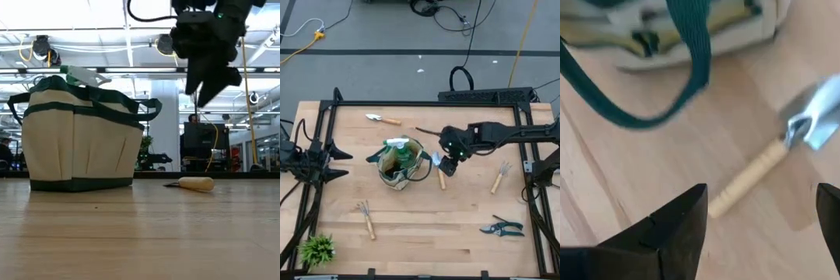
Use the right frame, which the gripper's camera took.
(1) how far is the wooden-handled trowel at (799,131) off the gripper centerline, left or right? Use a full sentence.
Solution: Compared with the fingertips, the wooden-handled trowel at (799,131) sits off to the side by 45 millimeters right.
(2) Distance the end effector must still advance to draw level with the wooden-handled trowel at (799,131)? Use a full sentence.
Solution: Projected onto the approach axis, the distance from the fingertips to the wooden-handled trowel at (799,131) comes to 126 millimeters.
